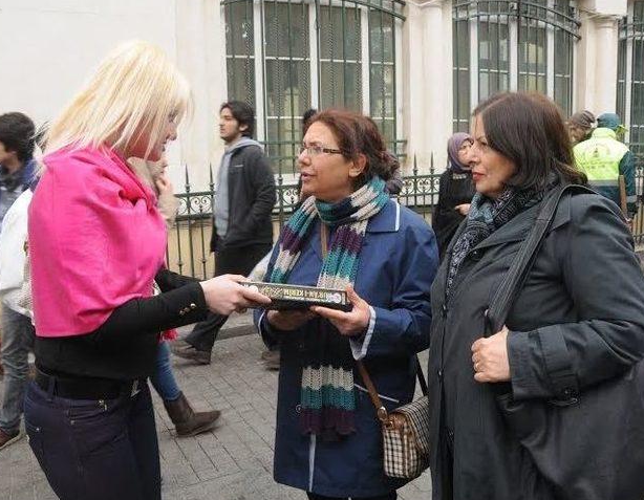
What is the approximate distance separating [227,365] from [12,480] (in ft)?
7.12

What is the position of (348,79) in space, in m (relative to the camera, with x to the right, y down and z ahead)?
(0.34, -2.16, 8.45)

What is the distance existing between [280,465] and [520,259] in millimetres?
1169

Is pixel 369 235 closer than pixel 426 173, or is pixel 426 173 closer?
pixel 369 235

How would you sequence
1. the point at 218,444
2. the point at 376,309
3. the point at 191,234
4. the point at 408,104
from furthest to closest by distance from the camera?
1. the point at 408,104
2. the point at 191,234
3. the point at 218,444
4. the point at 376,309

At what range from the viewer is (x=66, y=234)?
1639 mm

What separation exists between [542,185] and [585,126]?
19.6 ft

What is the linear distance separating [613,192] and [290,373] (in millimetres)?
5286

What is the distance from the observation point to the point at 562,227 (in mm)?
1729

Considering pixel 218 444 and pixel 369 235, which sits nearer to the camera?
pixel 369 235

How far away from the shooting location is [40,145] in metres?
2.08

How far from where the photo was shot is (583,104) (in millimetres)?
10530

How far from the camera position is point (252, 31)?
25.7 feet

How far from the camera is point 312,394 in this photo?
2240mm

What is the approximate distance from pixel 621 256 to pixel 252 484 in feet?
8.38

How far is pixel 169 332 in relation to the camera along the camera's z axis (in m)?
2.79

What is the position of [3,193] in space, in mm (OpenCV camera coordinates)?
(-2037, -362, 4274)

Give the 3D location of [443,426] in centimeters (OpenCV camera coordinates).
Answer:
(36, 52, 197)

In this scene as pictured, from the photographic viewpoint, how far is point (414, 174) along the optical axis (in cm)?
854

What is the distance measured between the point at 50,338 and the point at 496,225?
126 centimetres

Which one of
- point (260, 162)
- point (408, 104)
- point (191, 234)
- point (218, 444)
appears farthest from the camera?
point (408, 104)

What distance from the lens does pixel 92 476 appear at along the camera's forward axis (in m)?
1.80

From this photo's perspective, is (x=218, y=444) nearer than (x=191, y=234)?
Yes
